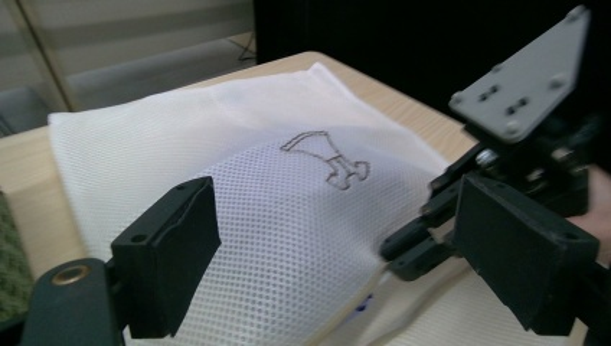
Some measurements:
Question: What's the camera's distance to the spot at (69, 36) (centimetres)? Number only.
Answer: 116.0

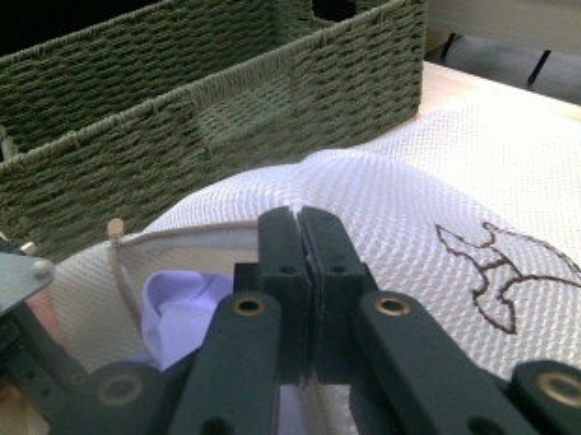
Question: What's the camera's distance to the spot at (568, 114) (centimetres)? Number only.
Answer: 37.0

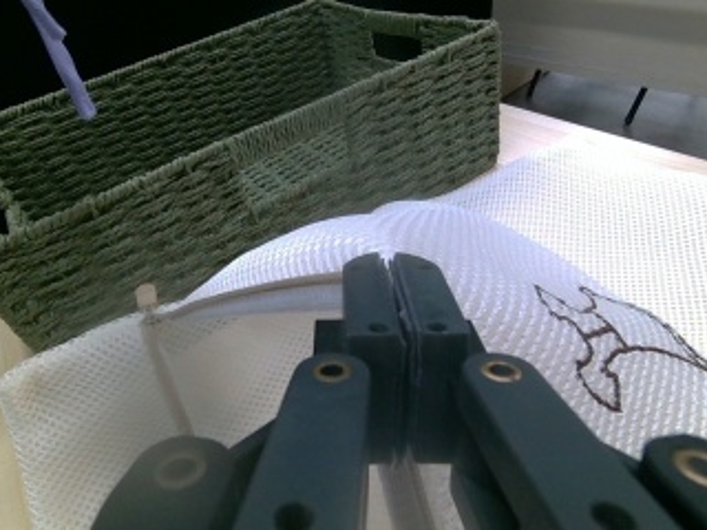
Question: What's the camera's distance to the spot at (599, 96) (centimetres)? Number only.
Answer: 174.6

